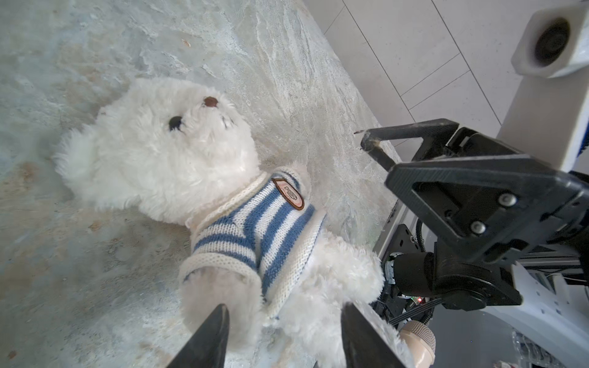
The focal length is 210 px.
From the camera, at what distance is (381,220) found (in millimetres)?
402

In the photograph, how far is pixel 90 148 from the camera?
164 mm

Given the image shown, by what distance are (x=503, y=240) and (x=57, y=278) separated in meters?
0.319

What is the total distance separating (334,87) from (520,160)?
382mm

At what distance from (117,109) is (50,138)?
0.071m

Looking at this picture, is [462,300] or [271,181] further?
[462,300]

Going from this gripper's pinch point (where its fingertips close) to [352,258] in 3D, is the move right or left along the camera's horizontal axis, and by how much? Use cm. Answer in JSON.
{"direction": "right", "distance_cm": 5.9}

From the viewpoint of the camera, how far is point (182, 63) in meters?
0.266

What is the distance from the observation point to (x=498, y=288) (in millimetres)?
226

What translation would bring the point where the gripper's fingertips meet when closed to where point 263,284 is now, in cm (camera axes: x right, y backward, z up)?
(-1.4, -5.3, -0.8)

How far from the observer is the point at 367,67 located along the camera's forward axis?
1.679 feet

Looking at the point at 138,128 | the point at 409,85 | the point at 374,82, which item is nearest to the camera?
the point at 138,128

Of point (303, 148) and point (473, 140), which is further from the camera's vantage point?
point (303, 148)

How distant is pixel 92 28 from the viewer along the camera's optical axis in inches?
8.69

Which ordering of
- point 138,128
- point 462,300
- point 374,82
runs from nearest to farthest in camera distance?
point 138,128 → point 462,300 → point 374,82

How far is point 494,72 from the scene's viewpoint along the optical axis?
0.396m

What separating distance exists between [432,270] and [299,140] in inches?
10.44

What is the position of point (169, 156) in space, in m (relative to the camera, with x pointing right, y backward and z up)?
(-0.086, -0.154, 0.028)

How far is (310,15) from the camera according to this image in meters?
0.471

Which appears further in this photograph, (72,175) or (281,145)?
(281,145)

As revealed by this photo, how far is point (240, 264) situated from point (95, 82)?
0.765 ft

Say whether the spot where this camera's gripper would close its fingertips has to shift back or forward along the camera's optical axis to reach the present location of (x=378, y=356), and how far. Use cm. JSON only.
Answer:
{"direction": "back", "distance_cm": 3.2}

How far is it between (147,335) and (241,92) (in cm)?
28.9

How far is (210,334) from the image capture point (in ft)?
0.242

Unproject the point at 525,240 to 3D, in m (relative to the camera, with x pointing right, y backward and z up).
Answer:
(0.152, -0.129, -0.026)

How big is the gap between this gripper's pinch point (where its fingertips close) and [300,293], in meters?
0.067

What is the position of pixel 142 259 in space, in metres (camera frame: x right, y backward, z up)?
(-0.130, -0.189, -0.055)
